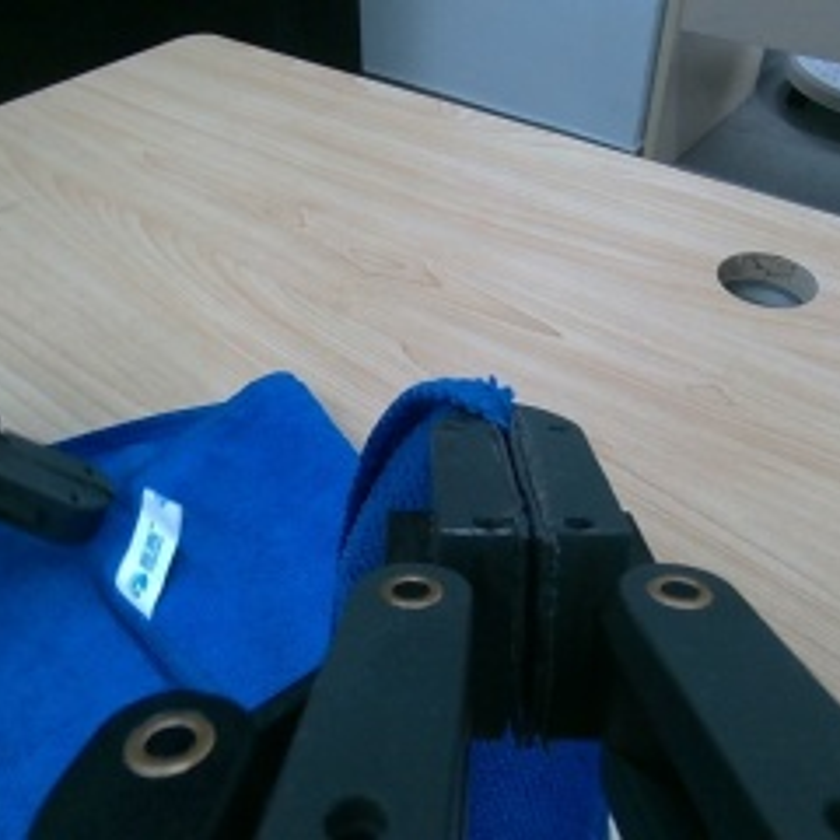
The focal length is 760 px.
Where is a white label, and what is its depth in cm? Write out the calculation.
Position in the image: (148, 558)
Edge pixels: (131, 604), (167, 501)
Size in the image = sqrt((167 - 131)**2 + (604 - 501)**2) = 109 px
True size ~ 4.0 cm
Depth = focal length * true size / size in the image = 760 * 4.0 / 109 = 27.9 cm
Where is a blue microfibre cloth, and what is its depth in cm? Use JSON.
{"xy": [40, 649], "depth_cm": 25.0}
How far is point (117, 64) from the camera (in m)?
0.627
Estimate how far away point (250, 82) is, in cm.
59.7
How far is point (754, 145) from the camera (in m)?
1.725
